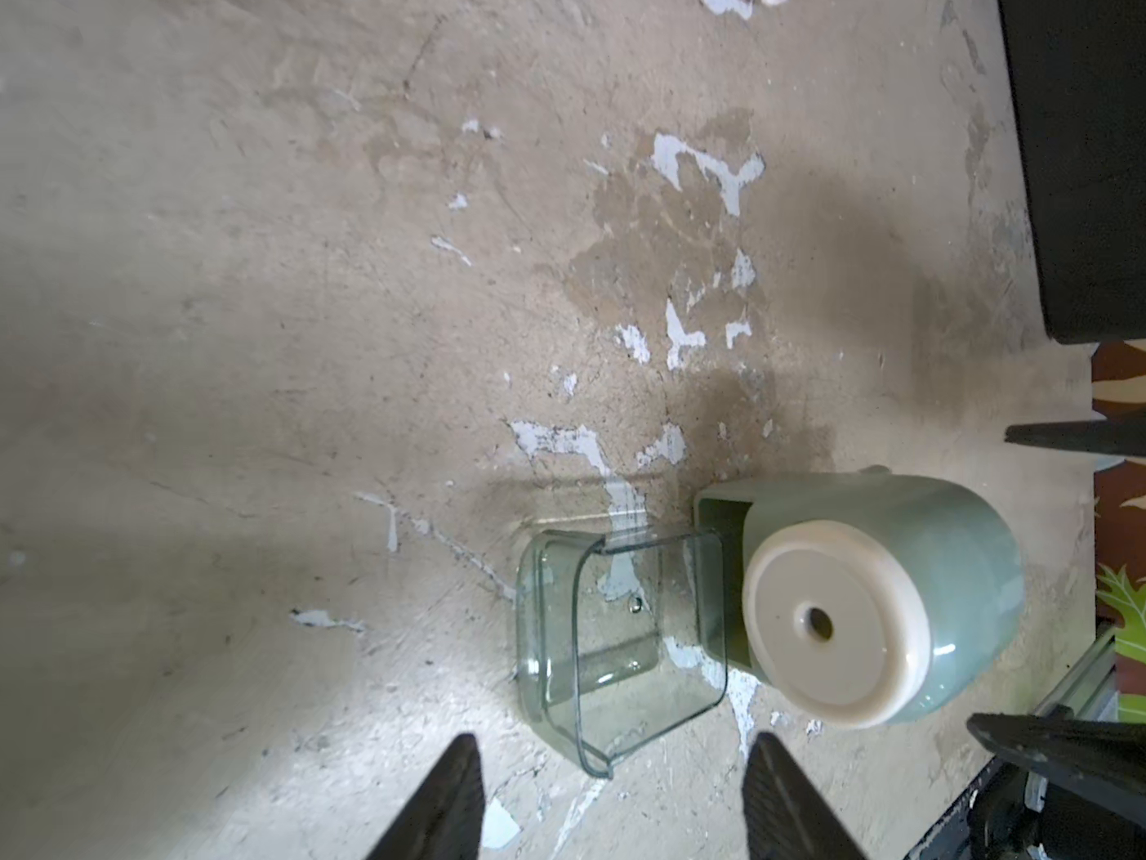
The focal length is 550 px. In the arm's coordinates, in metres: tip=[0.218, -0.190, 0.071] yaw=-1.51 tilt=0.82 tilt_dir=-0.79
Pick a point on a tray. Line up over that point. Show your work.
Tray: pixel (612, 644)
Going straight down, the gripper lands at: (470, 668)
Gap right in the image ≈ 0.047 m
Gap up in the image ≈ -0.003 m
Image right, in the arm's axes = (cos(yaw), sin(yaw)) = (cos(-1.51), sin(-1.51)) = (0.061, -0.998)
Image up, in the arm's axes = (-sin(yaw), cos(yaw)) = (0.998, 0.061)
Move = gap right × image right + gap up × image up = 0.047 × (0.061, -0.998) + (-0.003) × (0.998, 0.061) = (0.000, -0.047) m
Goal = tip + move = (0.218, -0.190) + (0.000, -0.047) = (0.218, -0.237) m
Length of the move = √(0.000² + (-0.047)²) = 0.047 m
Already lined up (within 0.02 m)? 0.047 ≥ 0.02, so no
